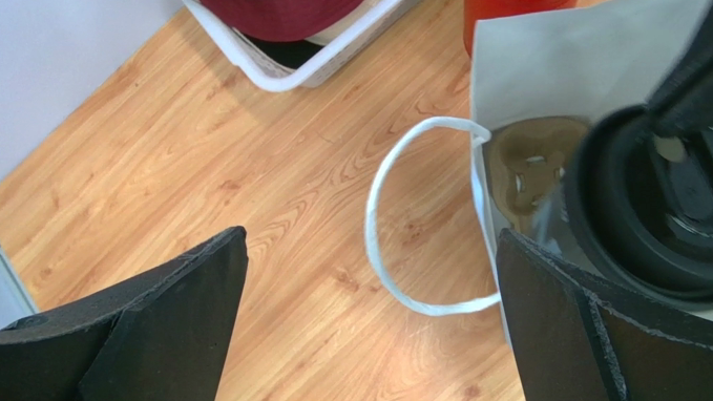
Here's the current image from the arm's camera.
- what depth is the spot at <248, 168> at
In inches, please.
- 21.5 inches
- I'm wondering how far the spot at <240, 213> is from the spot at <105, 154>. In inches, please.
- 8.3 inches
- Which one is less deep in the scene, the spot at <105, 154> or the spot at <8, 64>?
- the spot at <8, 64>
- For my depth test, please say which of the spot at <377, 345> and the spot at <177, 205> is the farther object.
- the spot at <177, 205>
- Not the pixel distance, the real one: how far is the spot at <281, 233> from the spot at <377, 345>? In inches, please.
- 6.4 inches
